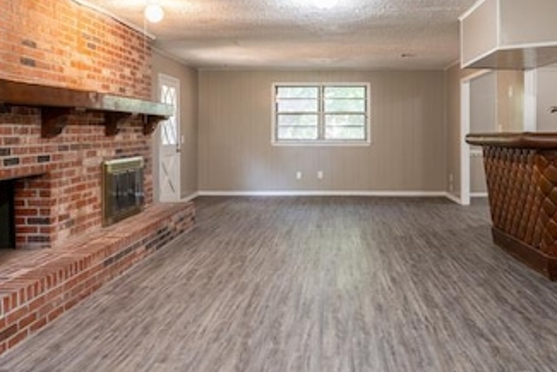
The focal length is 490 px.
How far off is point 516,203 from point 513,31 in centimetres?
145

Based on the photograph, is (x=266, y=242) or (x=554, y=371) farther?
(x=266, y=242)

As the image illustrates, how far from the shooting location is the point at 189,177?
8.69 m

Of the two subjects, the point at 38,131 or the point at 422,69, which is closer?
the point at 38,131

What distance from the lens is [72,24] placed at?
164 inches

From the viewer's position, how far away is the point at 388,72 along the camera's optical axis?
8623 millimetres

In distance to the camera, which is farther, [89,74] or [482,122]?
[482,122]

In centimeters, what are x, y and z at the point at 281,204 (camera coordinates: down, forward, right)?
(27, 791, 8)

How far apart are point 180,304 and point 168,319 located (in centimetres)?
27

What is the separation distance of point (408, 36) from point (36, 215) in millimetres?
4298

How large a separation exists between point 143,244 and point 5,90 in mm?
2013

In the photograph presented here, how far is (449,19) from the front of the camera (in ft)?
15.8

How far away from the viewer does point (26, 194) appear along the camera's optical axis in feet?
12.8

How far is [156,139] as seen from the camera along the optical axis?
6.95 metres

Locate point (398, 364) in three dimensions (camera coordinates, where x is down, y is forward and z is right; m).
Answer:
(0.87, 2.50, 0.61)

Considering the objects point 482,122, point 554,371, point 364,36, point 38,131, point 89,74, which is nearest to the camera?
point 554,371

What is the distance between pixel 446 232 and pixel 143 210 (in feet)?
11.1

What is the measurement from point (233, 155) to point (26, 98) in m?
6.10

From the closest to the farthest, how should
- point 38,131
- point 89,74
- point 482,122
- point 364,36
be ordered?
point 38,131 < point 89,74 < point 364,36 < point 482,122

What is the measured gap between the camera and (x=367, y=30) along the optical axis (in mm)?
5317

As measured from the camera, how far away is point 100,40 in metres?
4.61

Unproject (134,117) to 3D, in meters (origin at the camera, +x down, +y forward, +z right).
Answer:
(-0.72, 5.10, -1.45)

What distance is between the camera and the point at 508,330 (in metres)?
2.83
